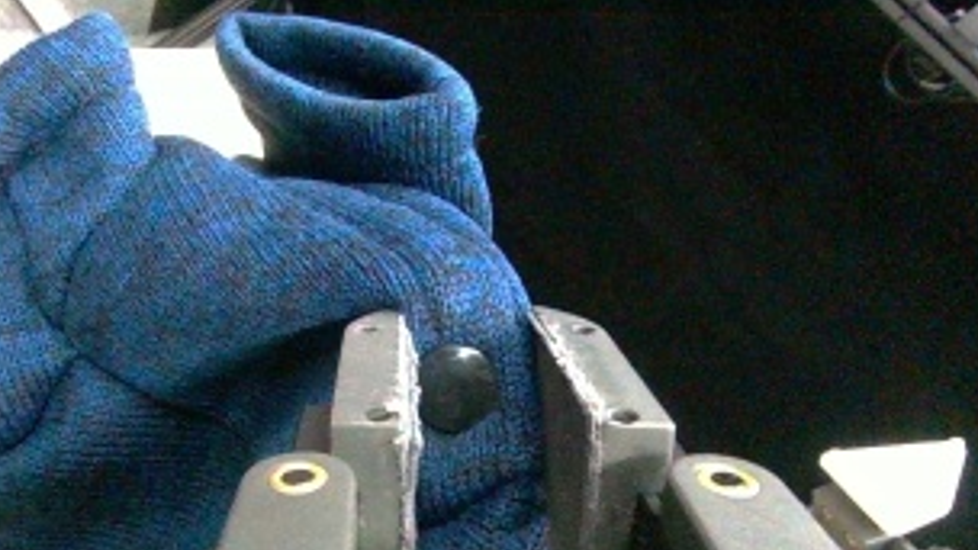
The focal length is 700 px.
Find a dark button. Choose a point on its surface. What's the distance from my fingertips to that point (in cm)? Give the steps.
Where the fingertips would meet: pixel (472, 364), depth: about 11.2 cm
Dark button: pixel (455, 384), depth: about 10.7 cm
Forward = object depth - fingertip depth = 10.7 - 11.2 = -0.5 cm
Right of the fingertips: about -0.3 cm
Down from the fingertips: about 0.3 cm
Distance = sqrt(forward^2 + right^2 + down^2) = sqrt((-0.5)^2 + (-0.3)^2 + 0.3^2) = 0.7 cm
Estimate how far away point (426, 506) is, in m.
0.104
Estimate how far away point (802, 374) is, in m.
1.259
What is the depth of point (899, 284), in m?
1.146
